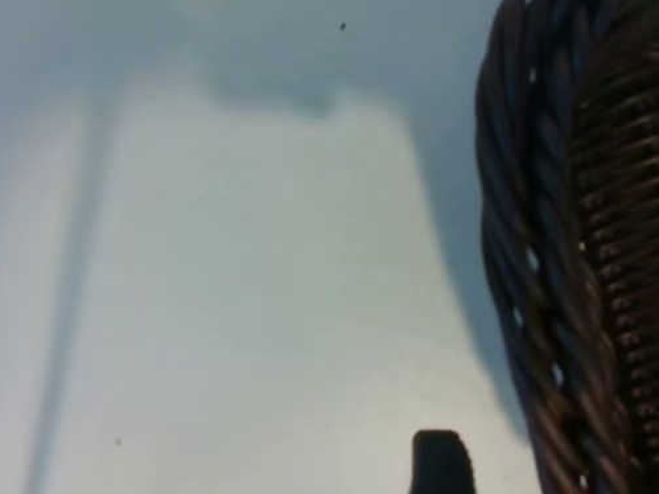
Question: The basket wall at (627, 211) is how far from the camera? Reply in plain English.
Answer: Relative to the camera, the basket wall at (627, 211) sits at a depth of 7.8 inches.

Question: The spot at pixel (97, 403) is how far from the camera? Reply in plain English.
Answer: Relative to the camera, the spot at pixel (97, 403) sits at a depth of 8.6 inches.

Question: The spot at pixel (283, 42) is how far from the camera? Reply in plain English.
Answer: Relative to the camera, the spot at pixel (283, 42) sits at a depth of 7.6 inches.

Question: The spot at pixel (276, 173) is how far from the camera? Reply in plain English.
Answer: Relative to the camera, the spot at pixel (276, 173) sits at a depth of 7.9 inches.

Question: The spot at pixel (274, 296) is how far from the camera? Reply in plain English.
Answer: Relative to the camera, the spot at pixel (274, 296) sits at a depth of 8.2 inches.

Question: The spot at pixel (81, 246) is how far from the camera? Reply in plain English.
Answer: Relative to the camera, the spot at pixel (81, 246) sits at a depth of 8.1 inches.

